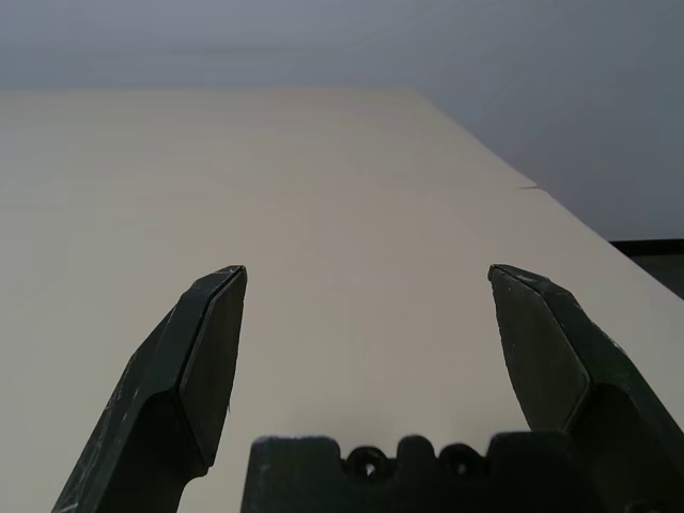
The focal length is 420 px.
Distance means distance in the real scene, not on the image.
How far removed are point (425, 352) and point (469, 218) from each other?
0.594 ft

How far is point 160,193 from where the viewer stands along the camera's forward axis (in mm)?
422

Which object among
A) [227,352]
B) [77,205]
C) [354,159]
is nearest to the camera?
[227,352]

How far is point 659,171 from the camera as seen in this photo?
1.13 m

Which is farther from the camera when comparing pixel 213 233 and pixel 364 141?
pixel 364 141

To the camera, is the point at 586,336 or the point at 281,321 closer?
the point at 586,336

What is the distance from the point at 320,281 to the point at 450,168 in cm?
26.5

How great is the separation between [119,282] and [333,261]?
15.4 cm

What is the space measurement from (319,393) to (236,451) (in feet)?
0.16

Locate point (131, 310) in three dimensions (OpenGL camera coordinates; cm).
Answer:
(-13.1, -3.5, -27.0)

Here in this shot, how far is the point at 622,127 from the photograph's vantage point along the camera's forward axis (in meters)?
1.04

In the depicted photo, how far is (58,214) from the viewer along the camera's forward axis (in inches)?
15.08

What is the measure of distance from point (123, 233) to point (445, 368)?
28.1 centimetres

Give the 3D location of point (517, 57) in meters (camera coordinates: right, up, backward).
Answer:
(0.386, 0.421, -0.885)

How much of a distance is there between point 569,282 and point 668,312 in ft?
0.20

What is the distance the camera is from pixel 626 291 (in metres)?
0.29

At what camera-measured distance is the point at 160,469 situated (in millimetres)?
74

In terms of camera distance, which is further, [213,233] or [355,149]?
[355,149]

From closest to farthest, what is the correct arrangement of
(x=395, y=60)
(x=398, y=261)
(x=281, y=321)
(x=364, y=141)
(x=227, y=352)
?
(x=227, y=352) → (x=281, y=321) → (x=398, y=261) → (x=364, y=141) → (x=395, y=60)

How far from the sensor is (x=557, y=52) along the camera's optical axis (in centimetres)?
89.6

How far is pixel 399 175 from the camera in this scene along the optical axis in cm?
46.6

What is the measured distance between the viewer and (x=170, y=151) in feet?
1.74

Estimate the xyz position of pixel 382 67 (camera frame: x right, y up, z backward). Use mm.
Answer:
(93, 380, -847)
